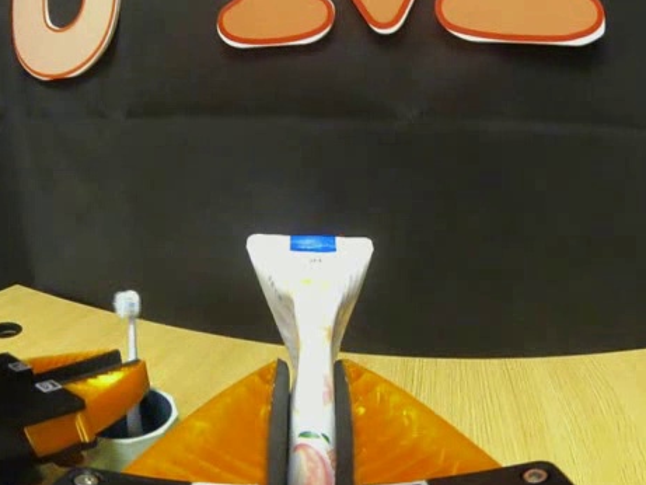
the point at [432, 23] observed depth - 0.319 meters.
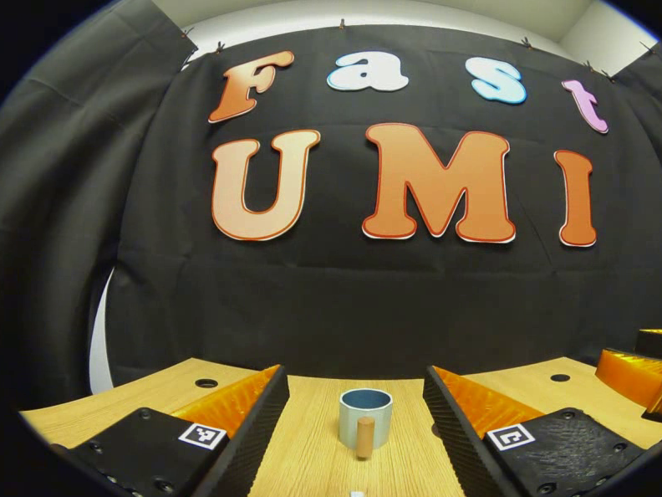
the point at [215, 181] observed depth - 0.668 meters.
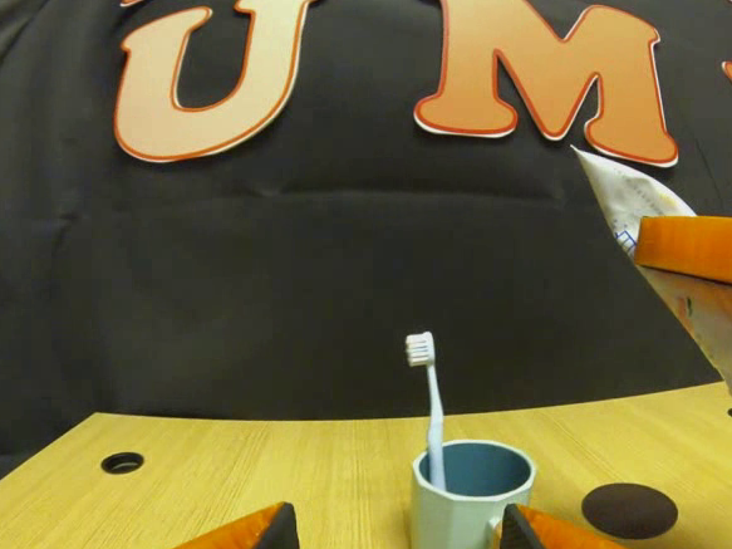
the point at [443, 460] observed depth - 0.257 meters.
